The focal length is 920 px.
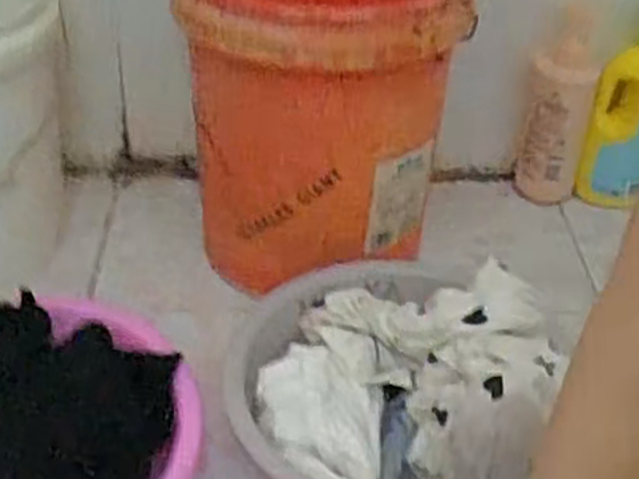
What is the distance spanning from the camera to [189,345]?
3.380 ft

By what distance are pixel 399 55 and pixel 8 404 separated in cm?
47.9

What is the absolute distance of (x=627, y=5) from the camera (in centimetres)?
123.1

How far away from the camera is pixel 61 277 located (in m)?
1.069

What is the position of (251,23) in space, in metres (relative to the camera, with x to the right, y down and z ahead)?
(-0.058, -0.186, 0.789)

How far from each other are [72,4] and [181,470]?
0.503m

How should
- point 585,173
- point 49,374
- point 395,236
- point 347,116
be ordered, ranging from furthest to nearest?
1. point 585,173
2. point 395,236
3. point 347,116
4. point 49,374

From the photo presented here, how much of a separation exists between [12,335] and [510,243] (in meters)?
0.650

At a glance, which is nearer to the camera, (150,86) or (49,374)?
(49,374)

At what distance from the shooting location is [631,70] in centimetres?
113.0

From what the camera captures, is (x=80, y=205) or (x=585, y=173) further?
(x=585, y=173)

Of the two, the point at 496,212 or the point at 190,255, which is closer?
the point at 190,255

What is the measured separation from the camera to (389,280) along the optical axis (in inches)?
35.83

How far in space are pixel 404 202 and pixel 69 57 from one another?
0.417 metres

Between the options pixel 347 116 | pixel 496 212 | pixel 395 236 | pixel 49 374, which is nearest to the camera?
pixel 49 374

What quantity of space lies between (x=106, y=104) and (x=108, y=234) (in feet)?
0.535

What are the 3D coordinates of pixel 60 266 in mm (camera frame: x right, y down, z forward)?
(-298, 30, 1063)

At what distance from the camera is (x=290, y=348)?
0.842 metres

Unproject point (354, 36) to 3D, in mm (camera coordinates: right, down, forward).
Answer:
(31, -182, 824)

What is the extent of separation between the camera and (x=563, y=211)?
47.76 inches

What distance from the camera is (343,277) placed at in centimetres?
92.1

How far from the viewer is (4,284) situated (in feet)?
3.391

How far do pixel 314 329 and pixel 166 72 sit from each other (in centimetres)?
38.1
